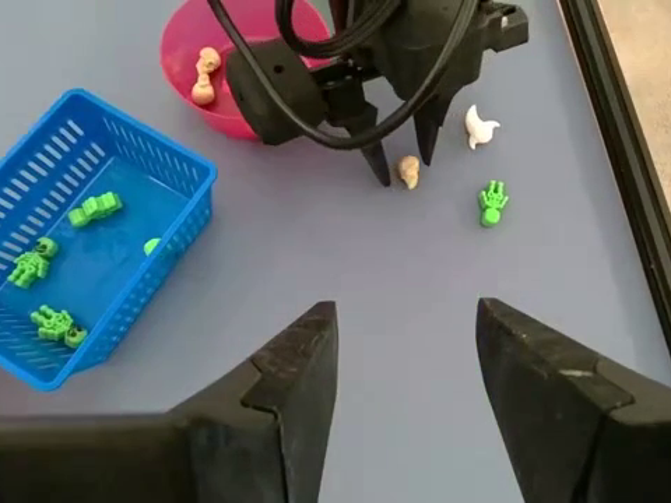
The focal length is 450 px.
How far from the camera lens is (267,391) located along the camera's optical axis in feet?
0.214

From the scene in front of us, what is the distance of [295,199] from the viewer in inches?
13.19

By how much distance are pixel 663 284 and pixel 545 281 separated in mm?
83

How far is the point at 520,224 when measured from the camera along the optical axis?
1.085 feet

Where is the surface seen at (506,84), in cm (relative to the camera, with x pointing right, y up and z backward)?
(14.2, 13.9, -36.9)

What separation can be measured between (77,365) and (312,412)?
0.725ft

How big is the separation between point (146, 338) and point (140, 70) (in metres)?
0.213

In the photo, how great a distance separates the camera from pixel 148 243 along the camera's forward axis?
0.296m

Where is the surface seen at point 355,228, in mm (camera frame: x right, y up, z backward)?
(15, 17, -329)

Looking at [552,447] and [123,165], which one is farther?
[123,165]

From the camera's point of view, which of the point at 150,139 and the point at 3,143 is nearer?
the point at 150,139

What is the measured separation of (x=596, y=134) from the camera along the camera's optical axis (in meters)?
0.356

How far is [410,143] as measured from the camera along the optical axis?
13.80 inches

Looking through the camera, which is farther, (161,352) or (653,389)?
(161,352)

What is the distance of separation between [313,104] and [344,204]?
91 millimetres

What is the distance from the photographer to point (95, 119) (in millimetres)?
307

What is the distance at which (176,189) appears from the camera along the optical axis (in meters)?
0.329

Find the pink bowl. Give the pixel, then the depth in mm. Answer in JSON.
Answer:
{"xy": [183, 48], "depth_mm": 341}
